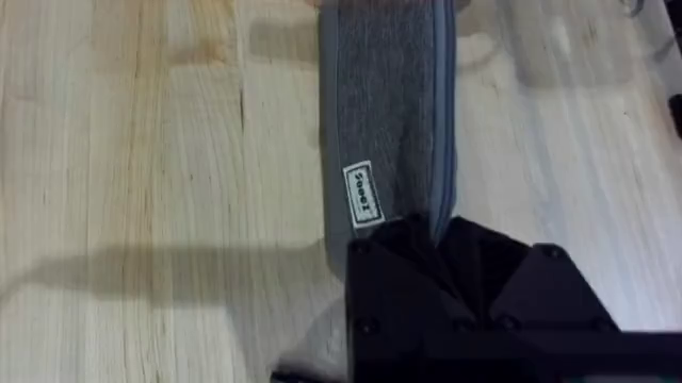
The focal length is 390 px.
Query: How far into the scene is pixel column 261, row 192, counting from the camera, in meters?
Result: 0.25 m
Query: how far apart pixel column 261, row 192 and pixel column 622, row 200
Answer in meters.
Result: 0.31 m
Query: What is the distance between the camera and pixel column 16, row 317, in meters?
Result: 0.21 m
